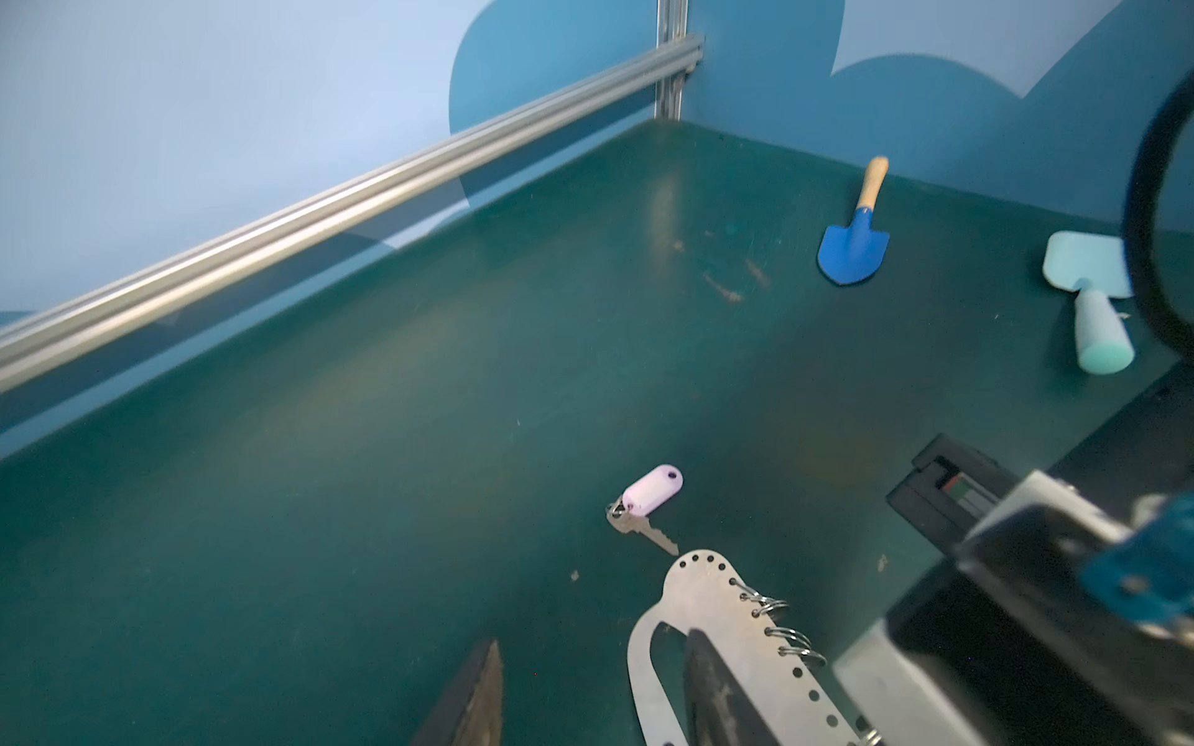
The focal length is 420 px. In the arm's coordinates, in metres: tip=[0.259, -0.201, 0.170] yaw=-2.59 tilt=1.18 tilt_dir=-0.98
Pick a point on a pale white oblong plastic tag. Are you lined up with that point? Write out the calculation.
Pale white oblong plastic tag: at (648, 493)
Going straight down, the gripper lands at: (610, 743)
Offset right in the image ≈ 0.033 m
Offset up in the image ≈ 0.130 m
Image right, in the arm's axes = (cos(yaw), sin(yaw)) = (cos(-2.59), sin(-2.59)) = (-0.852, -0.524)
Image up, in the arm's axes = (-sin(yaw), cos(yaw)) = (0.524, -0.852)
Move = offset right * image right + offset up * image up = 0.033 * (-0.852, -0.524) + 0.130 * (0.524, -0.852) = (0.040, -0.128) m
Target = tip + move = (0.259, -0.201) + (0.040, -0.128) = (0.299, -0.329) m
Length of the move = sqrt(0.040^2 + (-0.128)^2) = 0.134 m
Lined up (within 0.02 m)? 0.134 >= 0.02, so no
